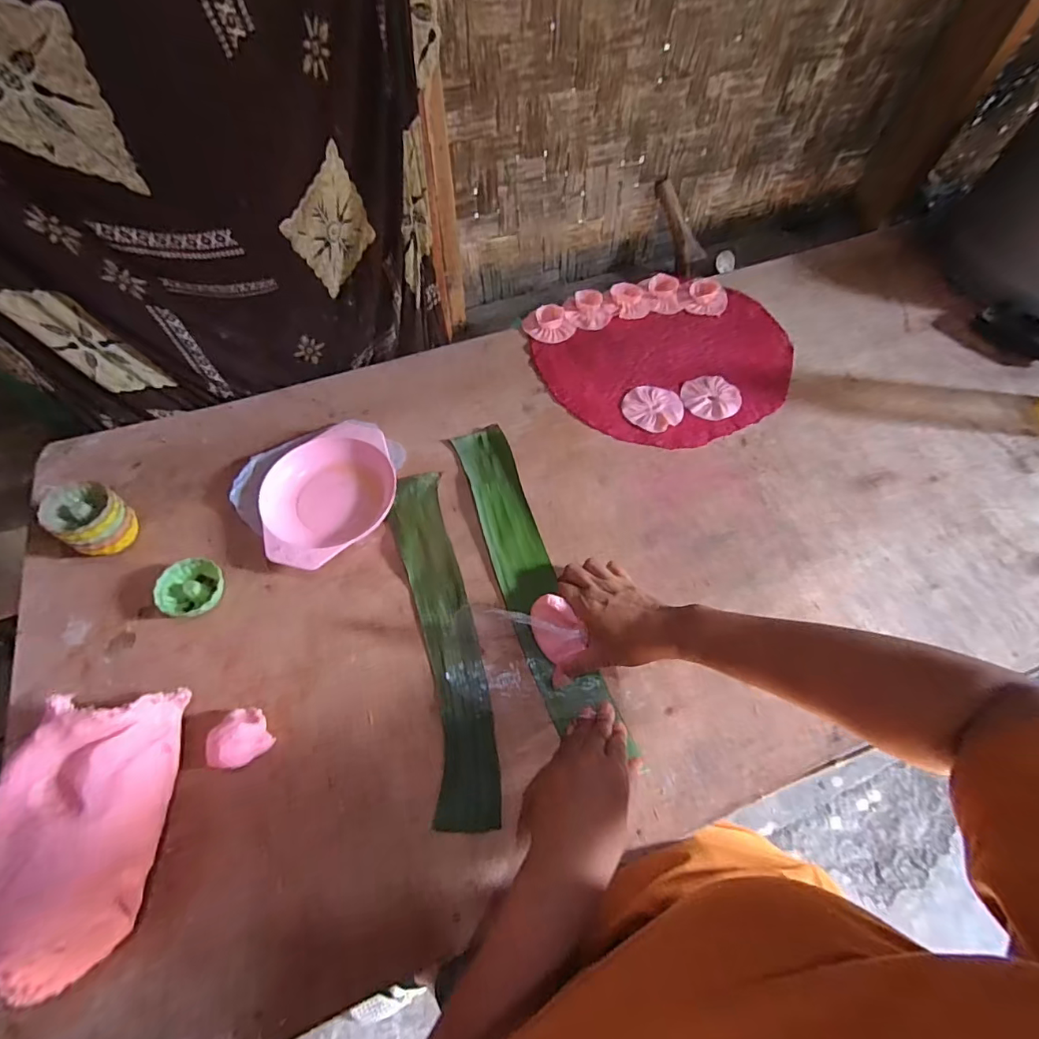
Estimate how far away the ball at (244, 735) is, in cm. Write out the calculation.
Endpoints: (205, 740), (276, 740)
Physical size ≈ 6.2 cm
Apparent size = 276 − 205 = 71 px
Focal length ≈ 510 px
Distance from the camera = focal length × physical size / apparent size = 510 × 6.2 / 71 = 44.5 cm
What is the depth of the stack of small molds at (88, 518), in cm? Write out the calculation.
Endpoints: (36, 518), (138, 519)
Physical size ≈ 11.0 cm
Apparent size = √((138 − 36)² + (519 − 518)²) = 102 px
Distance from the camera = focal length × physical size / apparent size = 510 × 11.0 / 102 = 55.0 cm
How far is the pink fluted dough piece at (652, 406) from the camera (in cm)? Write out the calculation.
Endpoints: (620, 409), (684, 409)
Physical size ≈ 8.4 cm
Apparent size = 684 − 620 = 64 px
Distance from the camera = focal length × physical size / apparent size = 510 × 8.4 / 64 = 66.9 cm
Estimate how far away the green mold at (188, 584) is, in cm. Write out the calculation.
Endpoints: (152, 589), (224, 589)
Physical size ≈ 7.6 cm
Apparent size = 224 − 152 = 72 px
Distance from the camera = focal length × physical size / apparent size = 510 × 7.6 / 72 = 53.8 cm
